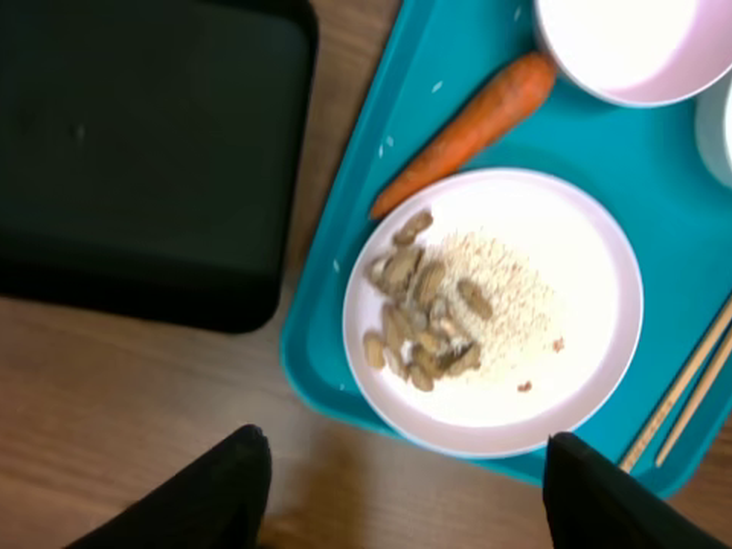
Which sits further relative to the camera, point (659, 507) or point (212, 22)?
point (212, 22)

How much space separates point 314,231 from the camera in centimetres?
30.9

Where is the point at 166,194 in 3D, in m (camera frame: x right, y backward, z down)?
(-0.117, -0.304, -0.047)

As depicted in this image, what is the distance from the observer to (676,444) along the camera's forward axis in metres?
0.334

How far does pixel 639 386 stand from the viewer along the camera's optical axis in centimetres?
32.8

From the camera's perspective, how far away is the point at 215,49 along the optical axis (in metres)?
0.284

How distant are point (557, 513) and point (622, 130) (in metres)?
0.270

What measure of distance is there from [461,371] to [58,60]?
28.8cm

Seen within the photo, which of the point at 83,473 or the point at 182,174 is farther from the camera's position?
the point at 83,473

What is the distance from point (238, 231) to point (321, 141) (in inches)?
2.90

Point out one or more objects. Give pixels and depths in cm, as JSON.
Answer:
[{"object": "chopsticks", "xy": [714, 339], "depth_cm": 31.4}, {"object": "carrot", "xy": [464, 130], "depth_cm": 27.1}, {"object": "plate", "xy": [589, 305], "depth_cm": 30.8}]

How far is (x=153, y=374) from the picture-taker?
1.096 feet

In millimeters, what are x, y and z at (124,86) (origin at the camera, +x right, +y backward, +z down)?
(-135, -290, -106)

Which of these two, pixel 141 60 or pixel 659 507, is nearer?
pixel 659 507

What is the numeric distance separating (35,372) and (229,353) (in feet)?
0.408

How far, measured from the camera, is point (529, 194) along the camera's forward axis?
0.946ft

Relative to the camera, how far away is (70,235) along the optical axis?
31.1cm

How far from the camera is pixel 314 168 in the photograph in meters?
0.301
